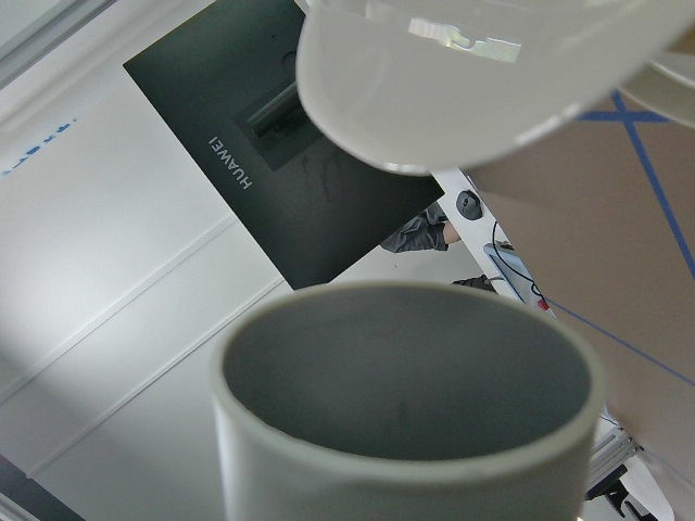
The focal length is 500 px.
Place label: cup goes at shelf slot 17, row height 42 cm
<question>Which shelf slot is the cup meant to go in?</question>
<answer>Slot 17</answer>
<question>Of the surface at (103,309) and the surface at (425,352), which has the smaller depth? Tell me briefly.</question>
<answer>The nearer one is the surface at (425,352).</answer>
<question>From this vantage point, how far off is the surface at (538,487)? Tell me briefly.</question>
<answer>The camera is 92mm from the surface at (538,487).</answer>
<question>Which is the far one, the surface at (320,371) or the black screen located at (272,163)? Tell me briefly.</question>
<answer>The black screen located at (272,163).</answer>
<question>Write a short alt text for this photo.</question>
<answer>Tilted wrist-camera view of a pale cup and a dark HUAWEI panel</answer>
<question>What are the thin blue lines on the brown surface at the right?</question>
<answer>Strips of blue tape</answer>
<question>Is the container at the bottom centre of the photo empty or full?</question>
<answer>It looks empty</answer>
